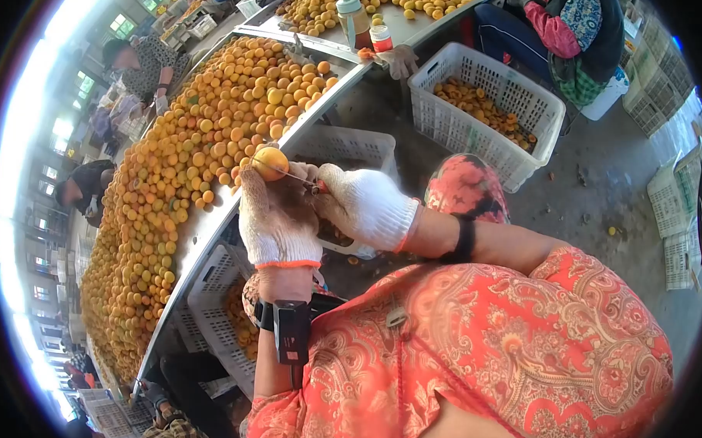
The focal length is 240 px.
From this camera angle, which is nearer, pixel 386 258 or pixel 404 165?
pixel 386 258

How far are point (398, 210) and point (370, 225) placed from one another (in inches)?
1.34

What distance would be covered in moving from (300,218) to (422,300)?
0.160m

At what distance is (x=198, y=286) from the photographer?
0.768 meters

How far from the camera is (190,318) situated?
0.834 m

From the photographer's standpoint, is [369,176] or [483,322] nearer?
[483,322]

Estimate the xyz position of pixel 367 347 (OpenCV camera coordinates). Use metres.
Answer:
(0.016, 0.125, 0.206)

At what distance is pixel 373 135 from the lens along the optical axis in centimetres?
65.8

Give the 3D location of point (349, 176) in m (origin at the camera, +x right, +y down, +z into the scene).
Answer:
(-0.001, -0.044, 0.245)

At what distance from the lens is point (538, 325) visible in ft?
0.406

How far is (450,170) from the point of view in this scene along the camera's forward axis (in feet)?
1.209

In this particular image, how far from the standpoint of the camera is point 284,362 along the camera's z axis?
0.670 feet

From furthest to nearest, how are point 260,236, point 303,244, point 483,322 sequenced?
point 303,244
point 260,236
point 483,322

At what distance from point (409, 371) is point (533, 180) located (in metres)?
0.942

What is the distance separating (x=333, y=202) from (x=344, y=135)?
53.3 cm

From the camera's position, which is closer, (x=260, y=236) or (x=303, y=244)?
(x=260, y=236)

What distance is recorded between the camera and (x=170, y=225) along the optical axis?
60.9 cm

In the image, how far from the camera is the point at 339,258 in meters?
0.887

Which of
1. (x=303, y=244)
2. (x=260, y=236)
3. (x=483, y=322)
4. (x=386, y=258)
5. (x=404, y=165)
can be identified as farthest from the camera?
(x=404, y=165)

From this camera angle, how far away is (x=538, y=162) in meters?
0.507

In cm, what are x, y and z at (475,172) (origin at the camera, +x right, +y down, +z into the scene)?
(20.4, -7.6, 34.4)

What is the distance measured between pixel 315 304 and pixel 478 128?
67.8 centimetres

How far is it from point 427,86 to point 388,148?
375 millimetres
